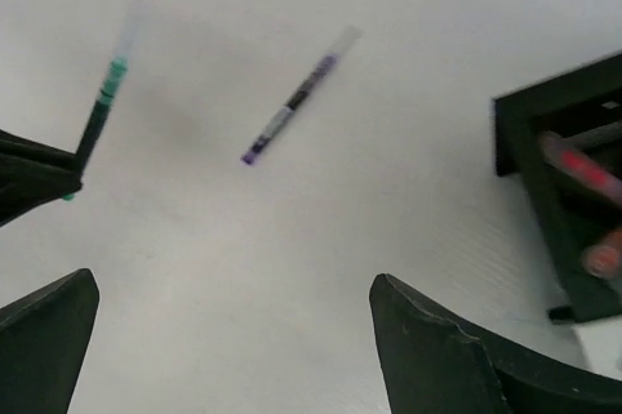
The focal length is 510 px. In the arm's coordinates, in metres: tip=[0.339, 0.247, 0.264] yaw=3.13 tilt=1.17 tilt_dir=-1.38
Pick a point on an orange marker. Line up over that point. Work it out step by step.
Orange marker: pixel (603, 258)
Where the gripper would land: (392, 321)
Offset right in the image ≈ 0.111 m
Offset up in the image ≈ 0.017 m
Image right, in the arm's axes = (cos(yaw), sin(yaw)) = (cos(3.13), sin(3.13)) = (-1.000, 0.012)
Image up, in the arm's axes = (-sin(yaw), cos(yaw)) = (-0.012, -1.000)
Move = offset right × image right + offset up × image up = 0.111 × (-1.000, 0.012) + 0.017 × (-0.012, -1.000) = (-0.111, -0.016) m
Goal = tip + move = (0.339, 0.247) + (-0.111, -0.016) = (0.228, 0.231) m
Distance to move = √((-0.111)² + (-0.016)²) = 0.112 m
Lined up before moving (within 0.02 m)? 0.112 ≥ 0.02, so no
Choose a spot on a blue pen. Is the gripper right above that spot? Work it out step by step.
Blue pen: pixel (350, 35)
Where the gripper would land: (392, 321)
Offset right in the image ≈ -0.019 m
Offset up in the image ≈ 0.231 m
Image right, in the arm's axes = (cos(yaw), sin(yaw)) = (cos(3.13), sin(3.13)) = (-1.000, 0.012)
Image up, in the arm's axes = (-sin(yaw), cos(yaw)) = (-0.012, -1.000)
Move = offset right × image right + offset up × image up = -0.019 × (-1.000, 0.012) + 0.231 × (-0.012, -1.000) = (0.016, -0.231) m
Goal = tip + move = (0.339, 0.247) + (0.016, -0.231) = (0.355, 0.016) m
Distance to move = √(0.016² + (-0.231)²) = 0.232 m
Lined up (within 0.02 m)? 0.232 ≥ 0.02, so no
